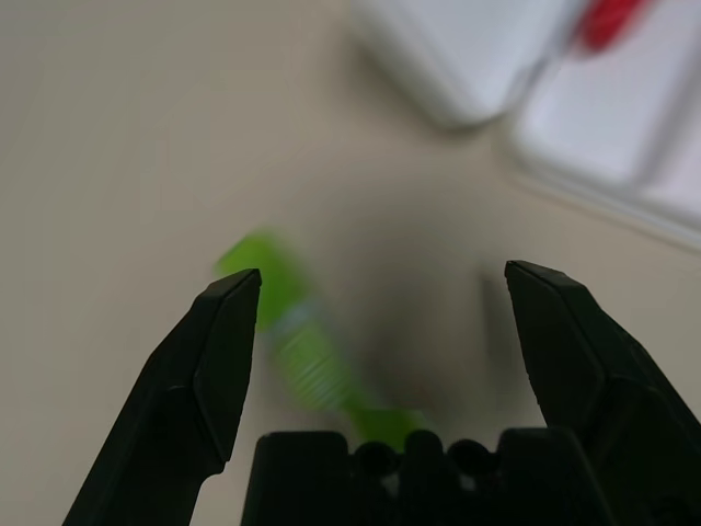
### Let me know the depth of point column 479, row 409.
a. 7.4 cm b. 14.2 cm
b.

### What's nearer the camera in this picture, point column 241, row 374 or point column 648, row 88?
a. point column 241, row 374 b. point column 648, row 88
a.

### distance from camera to point column 238, row 94?
a. 10.3 cm b. 18.8 cm c. 34.4 cm d. 5.6 cm
b.

### What's the camera depth reading for point column 314, row 320?
a. 9.5 cm b. 27.0 cm c. 5.6 cm d. 16.0 cm
d.

